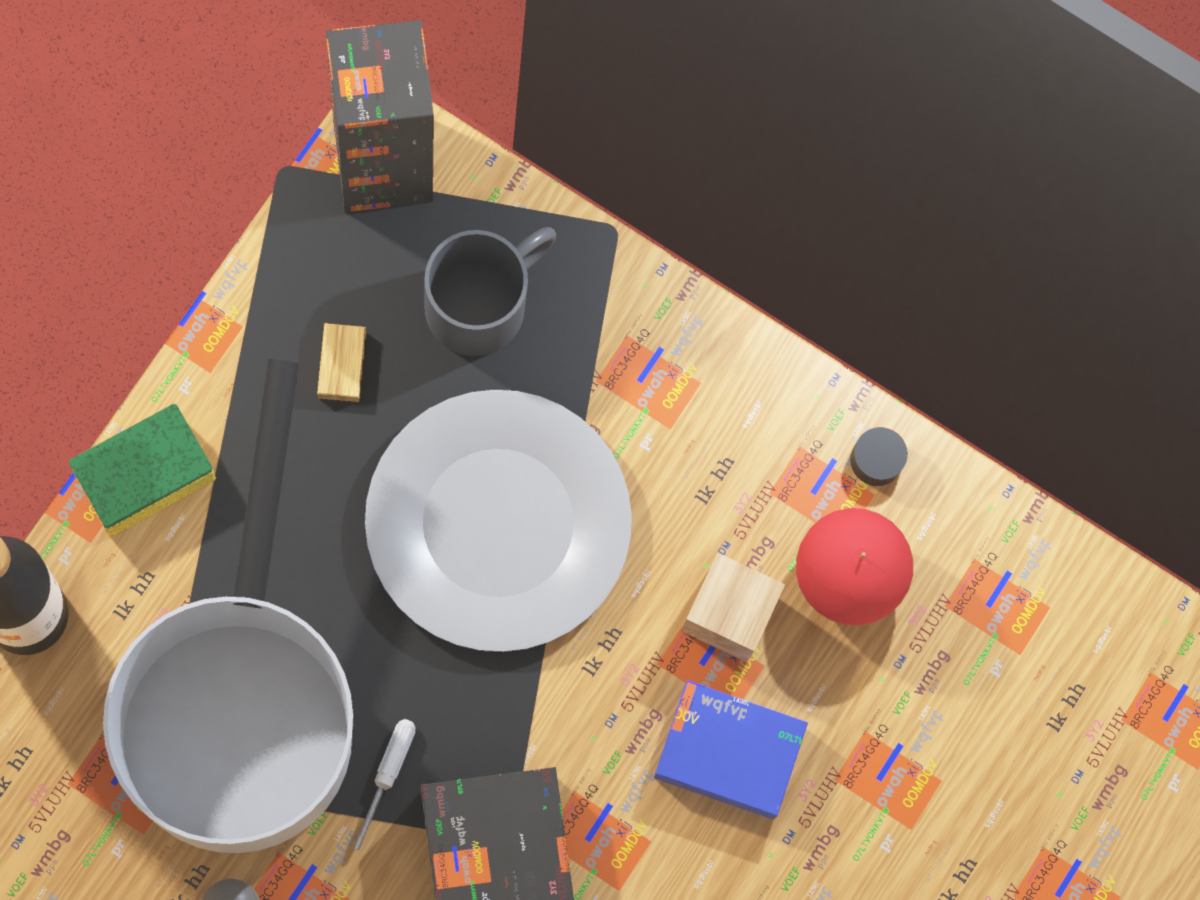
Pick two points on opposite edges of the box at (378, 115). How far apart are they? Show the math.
Real size ≈ 6.8 cm
Edge pixels: (333, 121), (432, 110)
Size in the image = √((432 − 333)² + (121 − 110)²) = 100 px
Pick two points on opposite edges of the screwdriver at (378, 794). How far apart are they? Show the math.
Real size ≈ 9.8 cm
Edge pixels: (356, 849), (408, 721)
Size in the image = √((408 − 356)² + (849 − 721)²) = 138 px
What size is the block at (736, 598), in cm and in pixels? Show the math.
Real size ≈ 6.1 cm
Edge pixels: (715, 646), (751, 569)
Size in the image = √((751 − 715)² + (646 − 569)²) = 85 px
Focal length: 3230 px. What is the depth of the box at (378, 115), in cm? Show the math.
Distance = focal length × real size ÷ size in the image = 3230 × 6.8 ÷ 100 = 219.6 cm
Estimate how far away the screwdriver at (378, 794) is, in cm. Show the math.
Distance = focal length × real size ÷ size in the image = 3230 × 9.8 ÷ 138 = 229.4 cm
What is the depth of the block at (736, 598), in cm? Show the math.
Distance = focal length × real size ÷ size in the image = 3230 × 6.1 ÷ 85 = 231.8 cm
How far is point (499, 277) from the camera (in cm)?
237.8
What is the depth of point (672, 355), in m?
2.377
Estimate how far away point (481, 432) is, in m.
2.347
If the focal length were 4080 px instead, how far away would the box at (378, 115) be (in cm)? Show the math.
Distance = focal length × real size ÷ size in the image = 4080 × 6.8 ÷ 100 = 277.4 cm
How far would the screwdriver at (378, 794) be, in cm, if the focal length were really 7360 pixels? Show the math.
Distance = focal length × real size ÷ size in the image = 7360 × 9.8 ÷ 138 = 522.7 cm
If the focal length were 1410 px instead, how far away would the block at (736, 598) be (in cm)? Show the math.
Distance = focal length × real size ÷ size in the image = 1410 × 6.1 ÷ 85 = 101.2 cm
